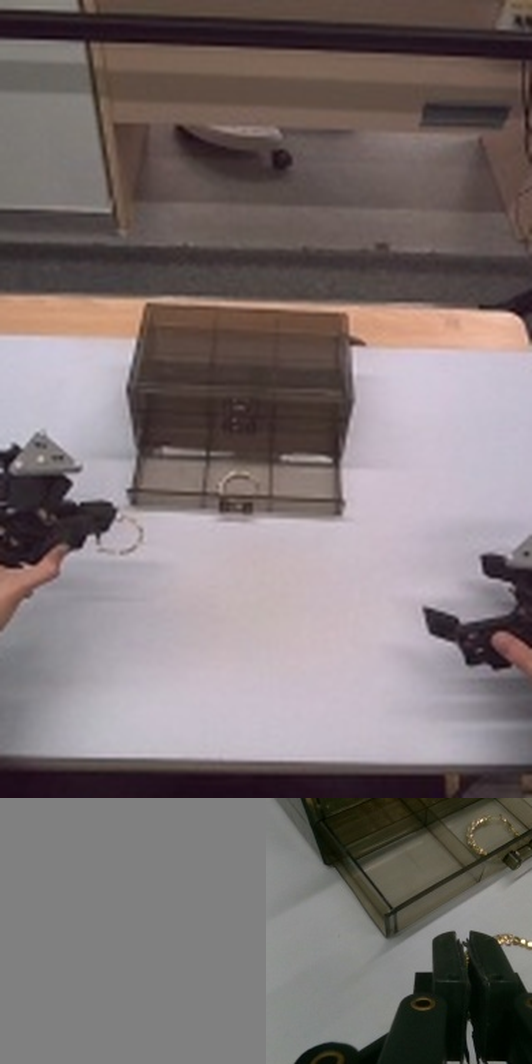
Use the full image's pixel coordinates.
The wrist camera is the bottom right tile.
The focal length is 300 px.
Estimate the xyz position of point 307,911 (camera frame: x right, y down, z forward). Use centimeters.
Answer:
(-6.0, -1.2, 20.5)

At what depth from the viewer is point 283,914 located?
20.5 centimetres

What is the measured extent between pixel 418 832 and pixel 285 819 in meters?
0.10

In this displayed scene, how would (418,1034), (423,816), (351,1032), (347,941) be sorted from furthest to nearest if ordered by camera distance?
1. (423,816)
2. (347,941)
3. (351,1032)
4. (418,1034)

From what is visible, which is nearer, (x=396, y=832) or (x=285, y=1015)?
(x=285, y=1015)

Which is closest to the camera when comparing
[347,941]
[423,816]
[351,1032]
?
[351,1032]

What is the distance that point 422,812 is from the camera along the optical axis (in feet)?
0.80

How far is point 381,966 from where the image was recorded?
0.608 ft

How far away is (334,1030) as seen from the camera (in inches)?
6.62

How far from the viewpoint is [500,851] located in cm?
19.0

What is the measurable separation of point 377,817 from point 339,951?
4.58 inches

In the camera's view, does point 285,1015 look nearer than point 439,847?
Yes

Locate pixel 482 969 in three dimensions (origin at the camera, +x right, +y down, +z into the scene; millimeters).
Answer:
(23, 11, 80)

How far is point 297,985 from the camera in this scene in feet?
0.59

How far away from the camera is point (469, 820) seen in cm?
24.3

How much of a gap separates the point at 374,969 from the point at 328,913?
5.1 centimetres

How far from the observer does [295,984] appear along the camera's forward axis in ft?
0.60

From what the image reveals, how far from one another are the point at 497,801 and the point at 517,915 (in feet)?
0.38

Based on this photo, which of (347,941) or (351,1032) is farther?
(347,941)

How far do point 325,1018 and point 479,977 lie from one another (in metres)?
0.12

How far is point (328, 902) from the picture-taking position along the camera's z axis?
0.684ft

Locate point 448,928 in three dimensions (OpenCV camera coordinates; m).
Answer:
(0.033, -0.002, 0.197)
